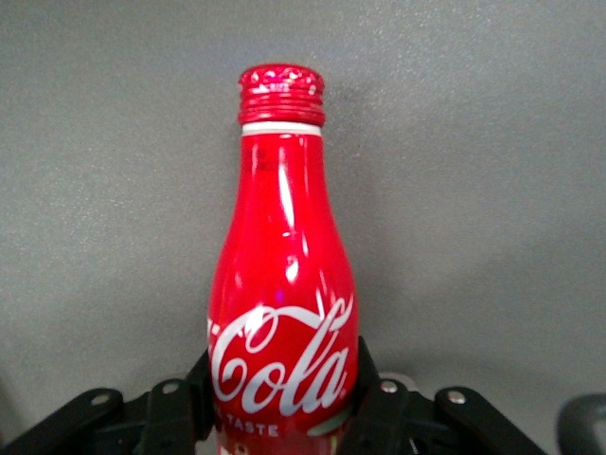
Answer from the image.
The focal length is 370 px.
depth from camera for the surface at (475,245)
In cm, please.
I'd say 15.2 cm.
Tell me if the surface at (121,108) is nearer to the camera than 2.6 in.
No
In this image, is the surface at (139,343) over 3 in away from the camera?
Yes
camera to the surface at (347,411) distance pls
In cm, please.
Somewhere near 11.8 cm.
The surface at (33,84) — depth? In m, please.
The surface at (33,84) sits about 0.147 m away.
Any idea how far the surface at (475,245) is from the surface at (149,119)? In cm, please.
approx 14.4 cm
